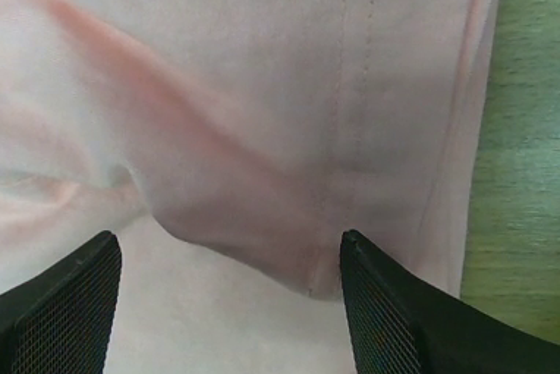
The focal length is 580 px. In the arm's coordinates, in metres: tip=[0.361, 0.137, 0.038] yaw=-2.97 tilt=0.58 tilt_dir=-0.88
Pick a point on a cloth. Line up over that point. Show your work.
Cloth: pixel (198, 38)
Spot straight below the gripper: (243, 220)
Offset right in the image ~ -0.010 m
Offset up in the image ~ 0.050 m
Image right, in the arm's axes = (cos(yaw), sin(yaw)) = (cos(-2.97), sin(-2.97)) = (-0.985, -0.171)
Image up, in the arm's axes = (-sin(yaw), cos(yaw)) = (0.171, -0.985)
Move = offset right * image right + offset up * image up = -0.010 * (-0.985, -0.171) + 0.050 * (0.171, -0.985) = (0.018, -0.048) m
New position = tip + move = (0.361, 0.137) + (0.018, -0.048) = (0.379, 0.089) m
Length of the move = sqrt(0.018**2 + (-0.048)**2) = 0.051 m
Lined up before moving (within 0.02 m)? 0.051 >= 0.02, so no
